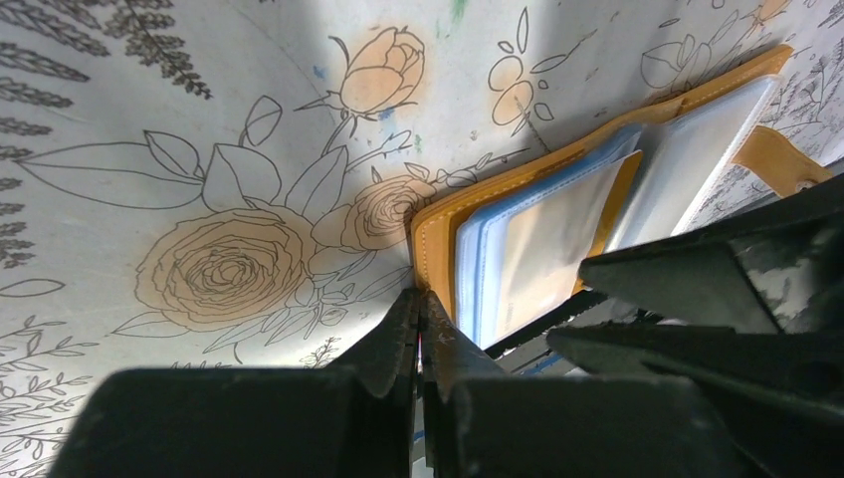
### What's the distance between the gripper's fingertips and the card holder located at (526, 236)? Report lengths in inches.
1.7 inches

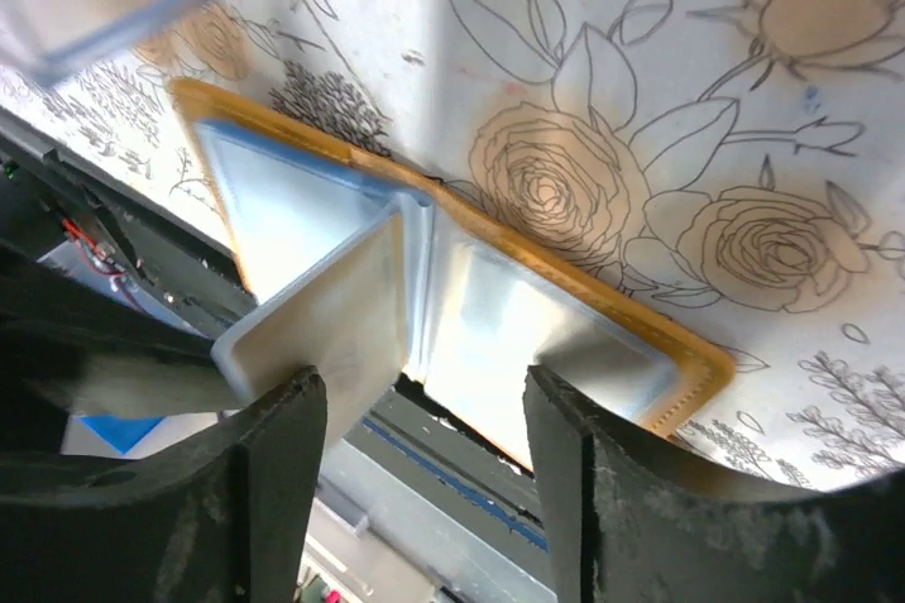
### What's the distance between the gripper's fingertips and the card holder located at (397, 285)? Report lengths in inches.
1.1 inches

